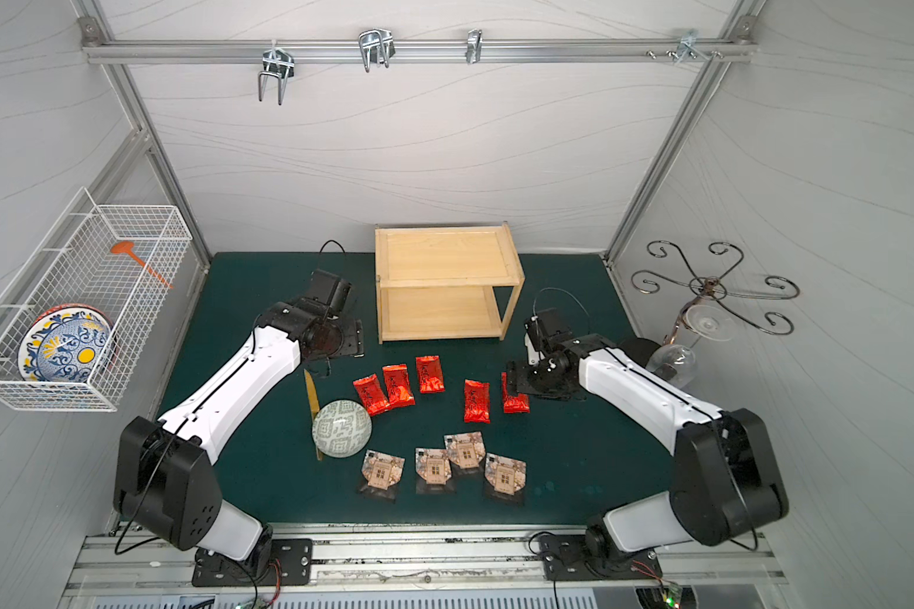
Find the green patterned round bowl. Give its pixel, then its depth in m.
(342, 428), 0.903 m
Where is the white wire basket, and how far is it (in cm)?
(72, 332), 63.5 cm
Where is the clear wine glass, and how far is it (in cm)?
(712, 322), 66.9 cm
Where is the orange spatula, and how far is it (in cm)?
(122, 247), 80.3 cm
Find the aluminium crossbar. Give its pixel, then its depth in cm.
(422, 50), 79.9 cm
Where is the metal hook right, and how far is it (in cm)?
(687, 47), 78.0 cm
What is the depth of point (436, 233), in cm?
99.8
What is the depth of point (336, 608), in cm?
71.0
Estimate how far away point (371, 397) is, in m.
0.929
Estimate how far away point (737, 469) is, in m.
0.478
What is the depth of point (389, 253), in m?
0.956
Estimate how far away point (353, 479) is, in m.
0.844
